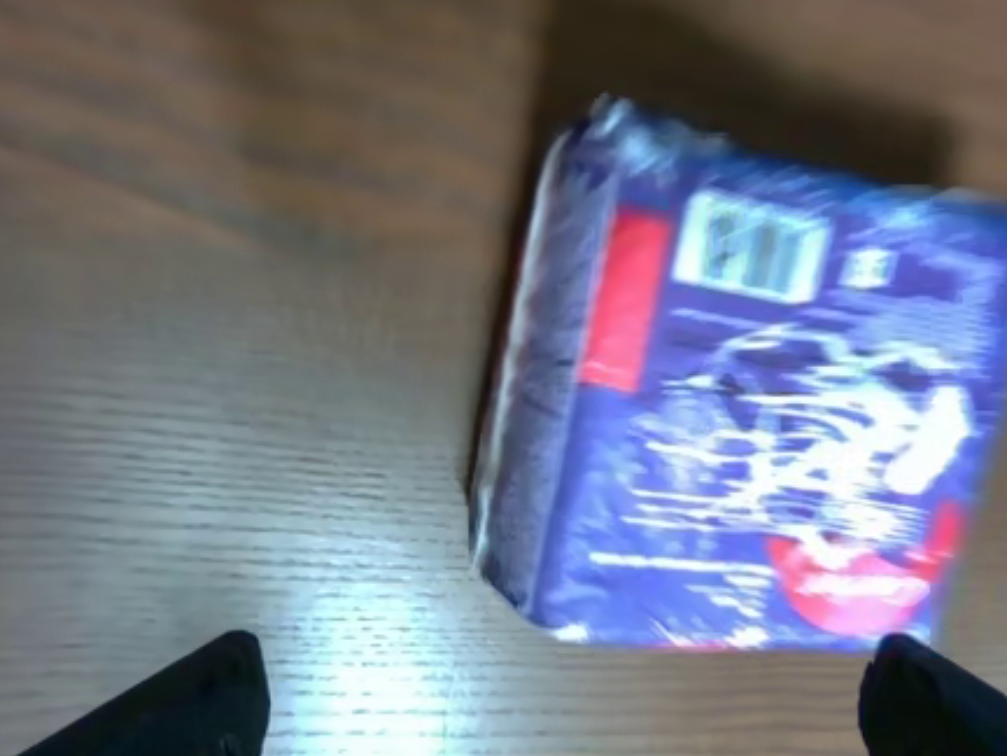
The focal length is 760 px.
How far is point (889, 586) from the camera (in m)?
0.212
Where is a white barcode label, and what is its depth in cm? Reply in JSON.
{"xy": [751, 253], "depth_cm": 17.5}
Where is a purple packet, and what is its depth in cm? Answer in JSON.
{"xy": [772, 316], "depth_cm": 18.0}
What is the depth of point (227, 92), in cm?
18.4
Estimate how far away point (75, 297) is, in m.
0.186
